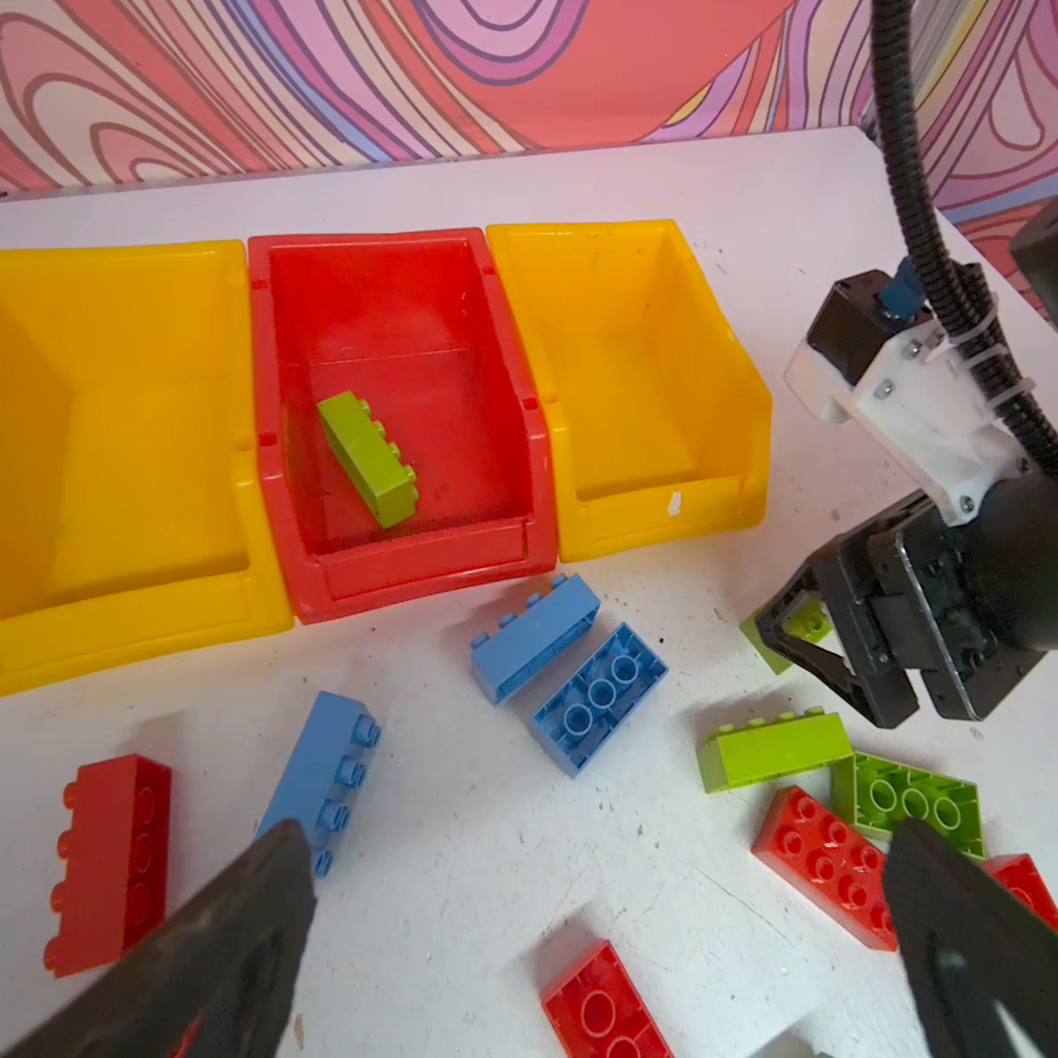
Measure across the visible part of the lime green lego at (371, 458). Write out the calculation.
Actual span ≈ 7.1 cm
Edges: (332, 397), (408, 517)
Span in pixels = √((408 − 332)² + (517 − 397)²) = 142 px
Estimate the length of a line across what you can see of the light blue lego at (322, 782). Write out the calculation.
Actual span ≈ 2.9 cm
Edges: (286, 766), (352, 795)
Span in pixels = √((352 − 286)² + (795 − 766)²) = 72 px
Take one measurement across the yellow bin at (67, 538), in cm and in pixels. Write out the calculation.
Actual span ≈ 18.4 cm
Edges: (36, 251), (90, 671)
Span in pixels = √((90 − 36)² + (671 − 251)²) = 423 px
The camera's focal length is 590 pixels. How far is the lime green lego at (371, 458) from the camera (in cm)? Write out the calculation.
Distance from the camera = focal length × actual span / span in pixels = 590 × 7.1 / 142 = 29.5 cm
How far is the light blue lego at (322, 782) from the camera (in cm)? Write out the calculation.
Distance from the camera = focal length × actual span / span in pixels = 590 × 2.9 / 72 = 23.8 cm
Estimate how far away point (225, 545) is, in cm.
30.1
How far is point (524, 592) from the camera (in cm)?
31.8
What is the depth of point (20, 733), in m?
0.251
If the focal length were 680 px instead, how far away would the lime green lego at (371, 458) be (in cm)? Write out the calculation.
Distance from the camera = focal length × actual span / span in pixels = 680 × 7.1 / 142 = 34.0 cm
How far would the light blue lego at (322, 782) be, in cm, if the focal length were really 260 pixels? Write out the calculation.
Distance from the camera = focal length × actual span / span in pixels = 260 × 2.9 / 72 = 10.5 cm
